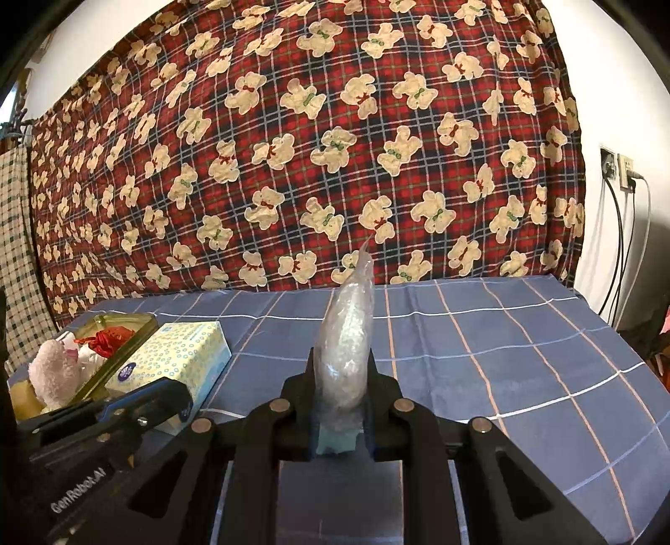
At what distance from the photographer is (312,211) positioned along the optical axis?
40.7 cm

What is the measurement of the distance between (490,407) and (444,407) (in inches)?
1.68

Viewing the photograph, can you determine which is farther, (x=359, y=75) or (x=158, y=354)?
(x=359, y=75)

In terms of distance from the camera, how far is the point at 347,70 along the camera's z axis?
0.296 metres

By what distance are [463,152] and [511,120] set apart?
0.133 m

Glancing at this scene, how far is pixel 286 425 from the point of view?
7.2 centimetres

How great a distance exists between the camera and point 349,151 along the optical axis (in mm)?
358

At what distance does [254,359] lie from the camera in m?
0.277

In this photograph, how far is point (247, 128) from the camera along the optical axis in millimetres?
336

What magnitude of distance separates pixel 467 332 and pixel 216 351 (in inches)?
11.52

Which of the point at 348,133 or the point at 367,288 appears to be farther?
the point at 348,133

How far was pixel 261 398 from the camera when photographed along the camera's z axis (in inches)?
8.73

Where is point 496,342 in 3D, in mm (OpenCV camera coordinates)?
(185, 63, 255)

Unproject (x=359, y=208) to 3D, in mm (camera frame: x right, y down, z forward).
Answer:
(35, -128, 401)

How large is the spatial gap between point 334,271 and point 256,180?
0.208 metres

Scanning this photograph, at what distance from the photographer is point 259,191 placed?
0.387 metres
